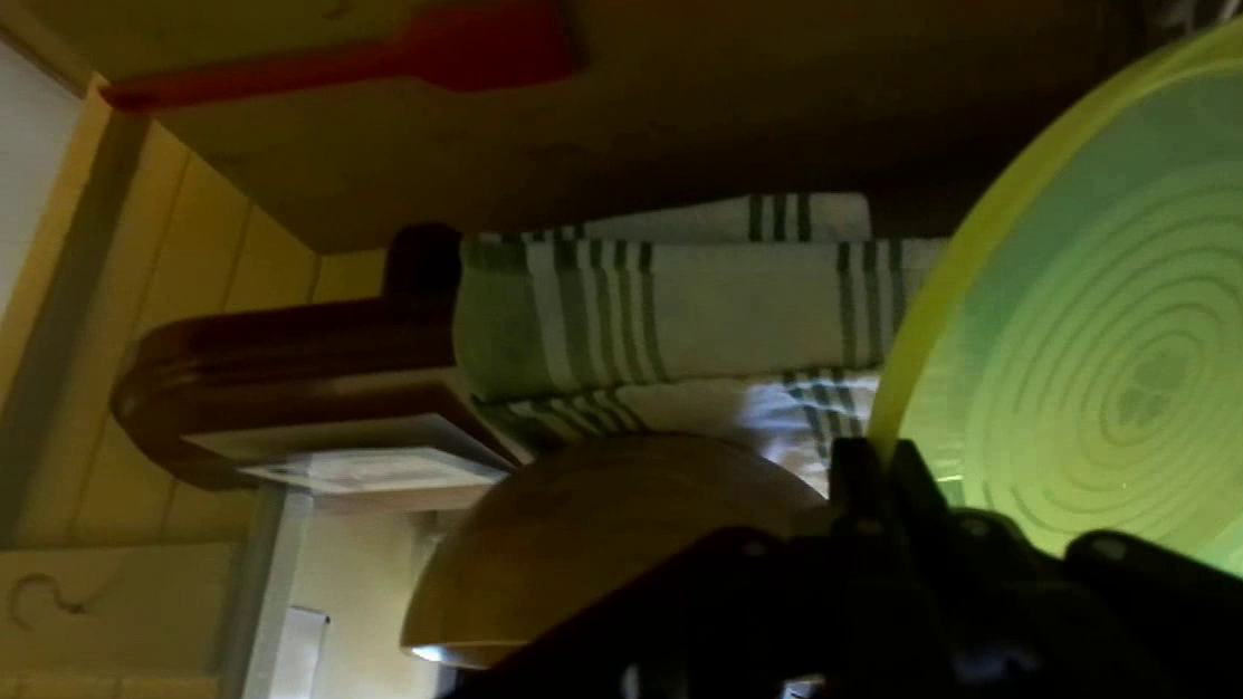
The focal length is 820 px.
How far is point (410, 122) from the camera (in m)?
0.481
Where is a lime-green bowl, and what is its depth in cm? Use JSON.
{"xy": [1162, 314], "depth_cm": 19.4}
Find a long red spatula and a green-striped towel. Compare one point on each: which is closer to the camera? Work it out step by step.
Long red spatula: at (479, 50), depth: about 41.9 cm
Green-striped towel: at (736, 295), depth: about 37.2 cm
Compare the depths: 37.2 < 41.9
Answer: green-striped towel
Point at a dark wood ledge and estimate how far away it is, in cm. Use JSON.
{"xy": [279, 345], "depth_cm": 45.8}
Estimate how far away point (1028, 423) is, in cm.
19.6
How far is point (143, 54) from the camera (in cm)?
43.3
